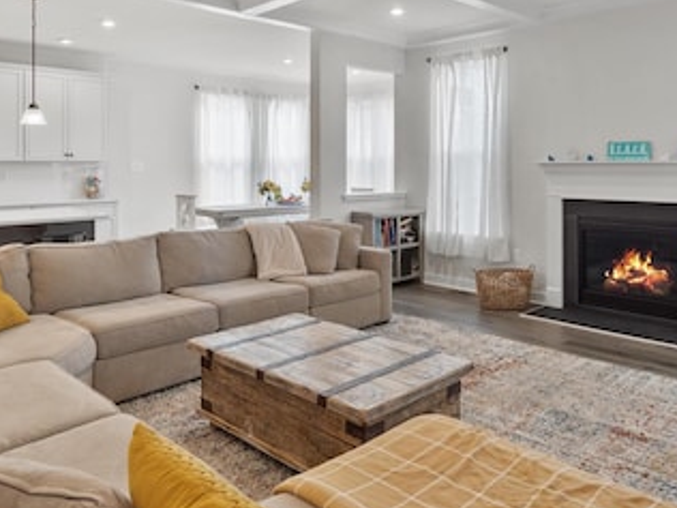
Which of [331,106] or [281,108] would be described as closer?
[331,106]

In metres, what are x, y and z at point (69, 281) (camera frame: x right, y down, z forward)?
(-1.50, 0.11, 3.61)

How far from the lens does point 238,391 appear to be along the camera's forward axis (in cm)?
286

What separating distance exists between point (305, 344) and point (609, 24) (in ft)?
12.2

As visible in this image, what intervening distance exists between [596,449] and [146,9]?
482cm

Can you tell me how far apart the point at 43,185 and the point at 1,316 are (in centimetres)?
470

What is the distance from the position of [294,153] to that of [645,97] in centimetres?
593

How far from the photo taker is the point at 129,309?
3611 mm

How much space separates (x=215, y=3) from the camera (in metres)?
4.71

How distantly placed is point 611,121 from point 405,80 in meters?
2.40

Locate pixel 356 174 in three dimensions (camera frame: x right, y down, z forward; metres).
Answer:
(0.31, -1.24, 8.71)

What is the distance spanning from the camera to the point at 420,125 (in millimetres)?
6166

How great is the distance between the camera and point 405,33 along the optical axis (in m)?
5.84

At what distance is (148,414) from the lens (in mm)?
3270

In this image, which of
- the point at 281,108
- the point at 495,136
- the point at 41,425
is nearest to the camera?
the point at 41,425

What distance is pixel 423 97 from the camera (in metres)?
6.08

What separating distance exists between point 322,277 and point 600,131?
2.64m

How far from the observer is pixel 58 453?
6.43ft

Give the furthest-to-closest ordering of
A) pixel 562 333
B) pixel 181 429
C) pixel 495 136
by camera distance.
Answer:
pixel 495 136 → pixel 562 333 → pixel 181 429

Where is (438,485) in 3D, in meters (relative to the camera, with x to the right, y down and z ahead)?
(0.28, 0.59, 1.64)

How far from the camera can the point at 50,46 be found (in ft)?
23.1

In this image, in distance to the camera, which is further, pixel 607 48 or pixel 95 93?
pixel 95 93

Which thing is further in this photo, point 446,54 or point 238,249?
point 446,54
